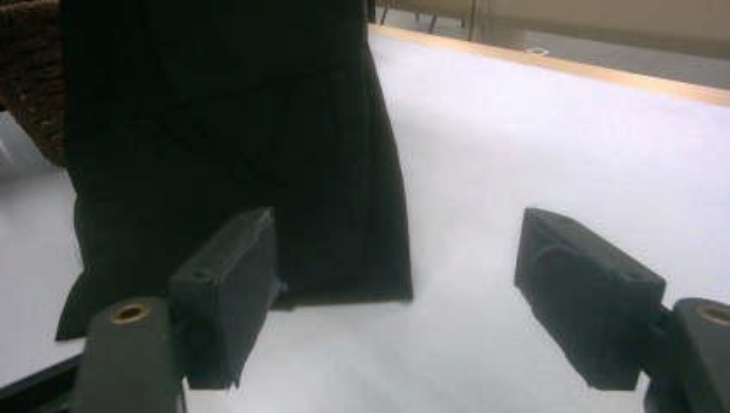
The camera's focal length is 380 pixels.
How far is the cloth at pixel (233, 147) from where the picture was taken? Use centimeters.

22.5 cm

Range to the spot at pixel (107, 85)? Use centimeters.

21.9 cm

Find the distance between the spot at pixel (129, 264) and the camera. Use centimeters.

24.0 cm

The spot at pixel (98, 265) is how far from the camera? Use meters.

0.244 m

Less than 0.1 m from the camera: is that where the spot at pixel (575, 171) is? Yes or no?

No

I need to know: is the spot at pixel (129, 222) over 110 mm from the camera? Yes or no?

Yes

